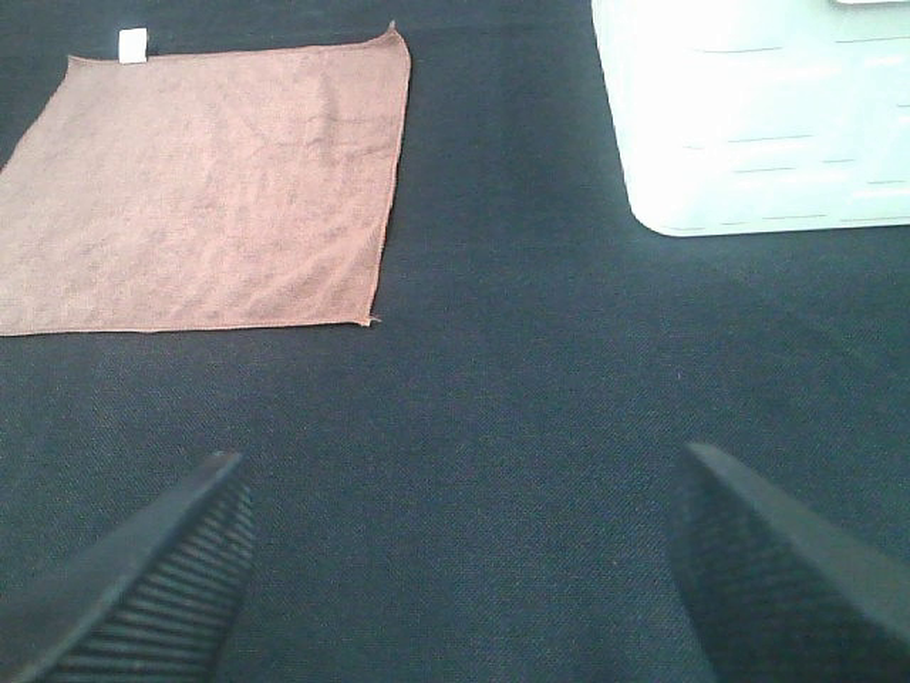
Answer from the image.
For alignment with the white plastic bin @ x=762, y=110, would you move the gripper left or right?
right
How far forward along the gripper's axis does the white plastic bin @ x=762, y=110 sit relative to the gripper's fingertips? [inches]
approximately 11.2 in
